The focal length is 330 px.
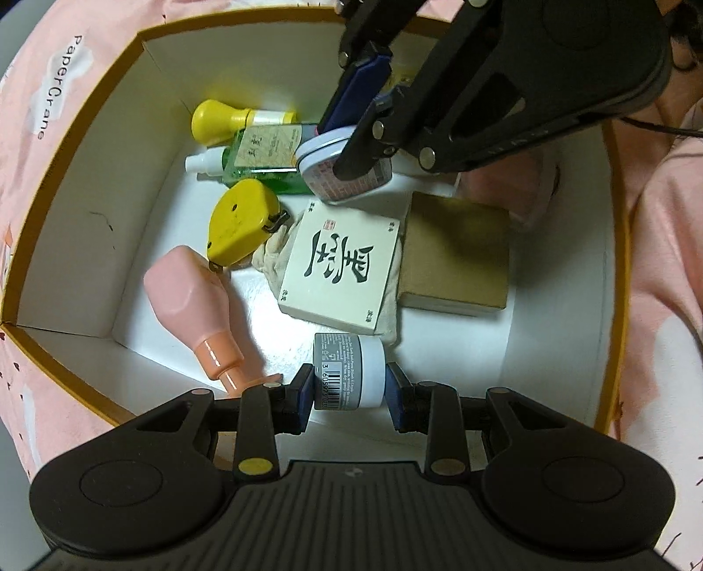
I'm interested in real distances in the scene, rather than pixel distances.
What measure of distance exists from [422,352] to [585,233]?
0.372 ft

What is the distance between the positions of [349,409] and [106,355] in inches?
6.13

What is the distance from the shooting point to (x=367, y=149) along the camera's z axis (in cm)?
12.3

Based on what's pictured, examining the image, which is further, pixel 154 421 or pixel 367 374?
pixel 367 374

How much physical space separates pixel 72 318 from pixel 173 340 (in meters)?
0.08

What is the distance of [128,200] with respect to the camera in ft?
0.64

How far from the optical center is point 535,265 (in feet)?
0.56

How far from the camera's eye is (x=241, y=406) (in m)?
0.09

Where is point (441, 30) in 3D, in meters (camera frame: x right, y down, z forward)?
(0.043, -0.127, 0.117)

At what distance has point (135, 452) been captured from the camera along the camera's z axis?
0.05 meters

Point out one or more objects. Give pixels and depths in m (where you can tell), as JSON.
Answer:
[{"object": "green bottle", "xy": [263, 158], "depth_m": 0.194}, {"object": "flat round white tin", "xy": [327, 179], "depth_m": 0.153}, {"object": "yellow-capped bottle", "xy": [228, 120], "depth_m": 0.207}, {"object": "open cardboard box", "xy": [78, 131]}, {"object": "yellow tape measure", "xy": [241, 220], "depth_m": 0.182}, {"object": "pink pump bottle", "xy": [193, 302], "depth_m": 0.167}]

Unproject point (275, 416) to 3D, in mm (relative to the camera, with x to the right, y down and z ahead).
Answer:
(-25, 40, 101)

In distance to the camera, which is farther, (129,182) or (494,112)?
(129,182)

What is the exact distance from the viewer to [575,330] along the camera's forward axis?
0.12m

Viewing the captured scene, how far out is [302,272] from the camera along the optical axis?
0.17 metres

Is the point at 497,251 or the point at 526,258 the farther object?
the point at 526,258

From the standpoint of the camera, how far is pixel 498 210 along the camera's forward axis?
162 mm

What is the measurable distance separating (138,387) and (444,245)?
172 millimetres
